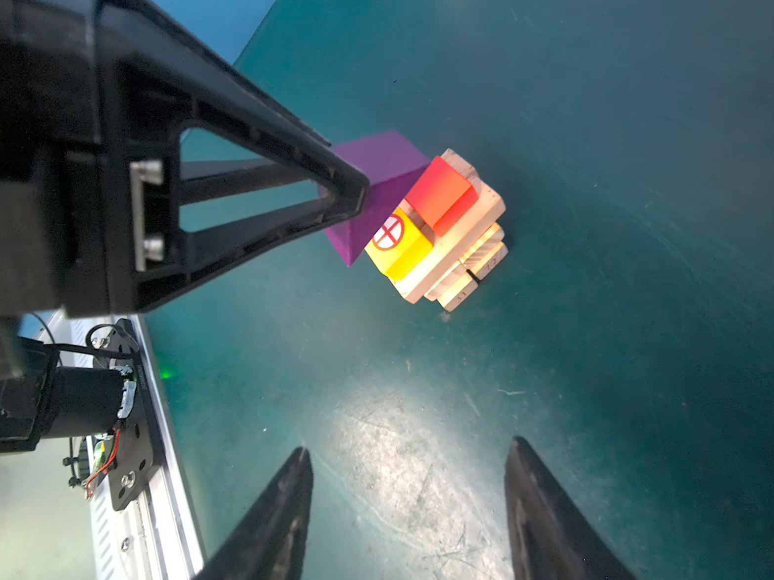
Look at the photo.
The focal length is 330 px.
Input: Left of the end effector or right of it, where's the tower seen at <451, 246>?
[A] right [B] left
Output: [A]
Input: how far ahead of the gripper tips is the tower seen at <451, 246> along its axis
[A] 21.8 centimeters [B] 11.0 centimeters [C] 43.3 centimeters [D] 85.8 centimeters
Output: [B]
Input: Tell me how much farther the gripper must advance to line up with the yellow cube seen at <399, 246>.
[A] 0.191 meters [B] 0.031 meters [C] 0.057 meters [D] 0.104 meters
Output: [D]
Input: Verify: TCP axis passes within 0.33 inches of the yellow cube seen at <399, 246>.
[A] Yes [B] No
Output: [B]
